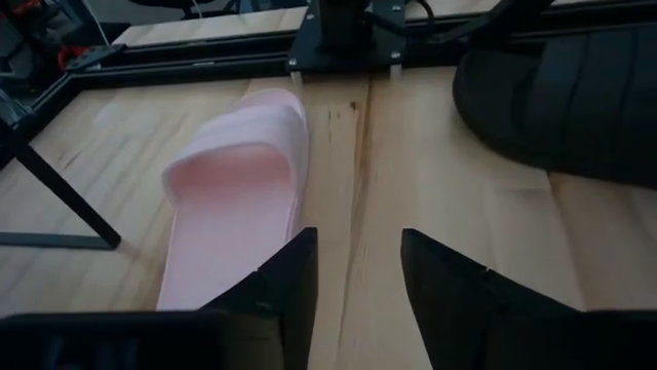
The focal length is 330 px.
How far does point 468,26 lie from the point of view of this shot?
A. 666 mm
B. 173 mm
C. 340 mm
C.
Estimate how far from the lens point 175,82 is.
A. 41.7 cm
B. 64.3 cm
A.
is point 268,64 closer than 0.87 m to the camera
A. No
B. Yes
B.
